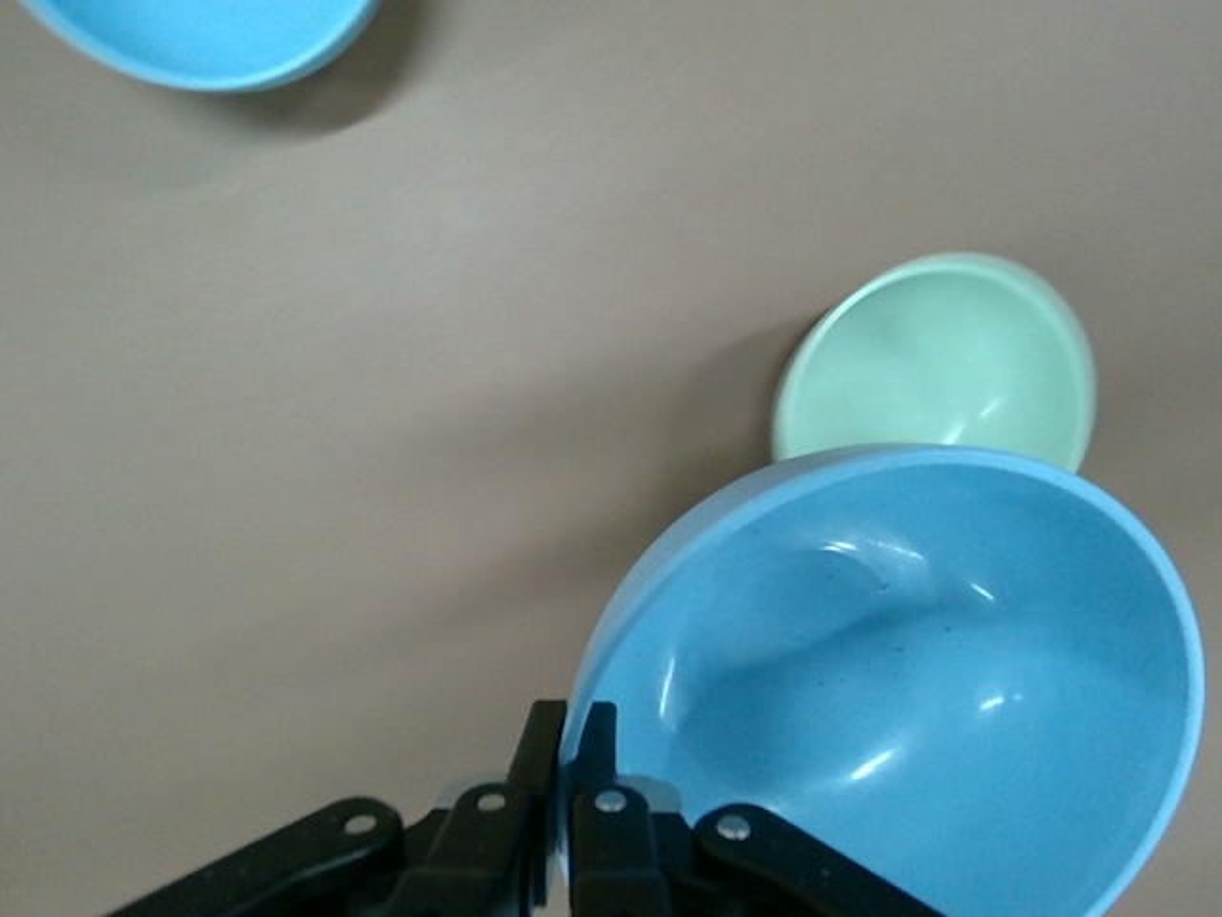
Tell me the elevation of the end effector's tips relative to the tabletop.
193 millimetres
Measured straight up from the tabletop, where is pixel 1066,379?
30 millimetres
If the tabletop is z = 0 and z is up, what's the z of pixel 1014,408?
21 millimetres
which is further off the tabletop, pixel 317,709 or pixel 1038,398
pixel 1038,398
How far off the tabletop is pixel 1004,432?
19 millimetres
